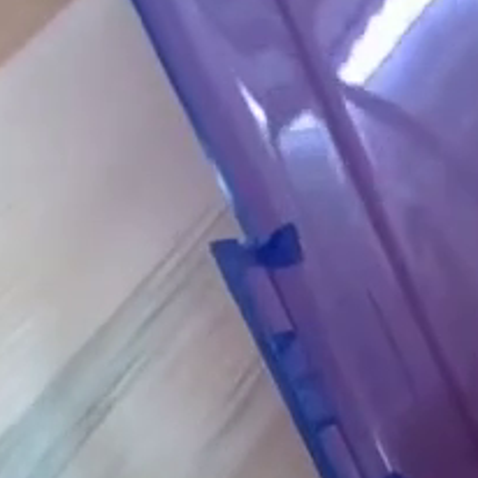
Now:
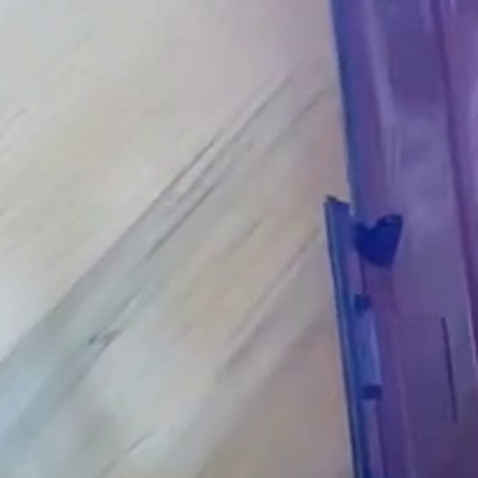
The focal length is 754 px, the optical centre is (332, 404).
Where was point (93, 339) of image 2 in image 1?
[90, 412]
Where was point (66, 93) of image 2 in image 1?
[56, 180]
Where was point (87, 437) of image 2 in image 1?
out of view
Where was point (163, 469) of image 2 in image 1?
out of view
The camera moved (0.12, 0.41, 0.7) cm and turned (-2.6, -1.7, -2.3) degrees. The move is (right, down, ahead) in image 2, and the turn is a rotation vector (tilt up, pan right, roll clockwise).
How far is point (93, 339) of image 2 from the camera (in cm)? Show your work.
In image 1: (90, 412)
Lens distortion: small
Corrected for the turn = (90, 412) rotated by (2.6, 1.7, 2.3) degrees = (115, 369)
Disparity in y = 369 - 339 = 30 px
Pixels from centre = 369 - 404 = -35 px
Depth = (focal length * move down - pixels from centre * move ahead) / disparity = (754 * 0.41 - (-35) * 0.7) / 30 = (309.14 - (-24.5)) / 30 = 333.64 / 30 = 11.1 cm
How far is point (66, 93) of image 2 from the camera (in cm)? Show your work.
In image 1: (56, 180)
Lens distortion: small
Corrected for the turn = (56, 180) rotated by (2.6, 1.7, 2.3) degrees = (87, 134)
Disparity in y = 134 - 93 = 41 px
Pixels from centre = 134 - 404 = -270 px
Depth = (focal length * move down - pixels from centre * move ahead) / disparity = (754 * 0.41 - (-270) * 0.7) / 41 = (309.14 - (-189)) / 41 = 498.14 / 41 = 12.1 cm
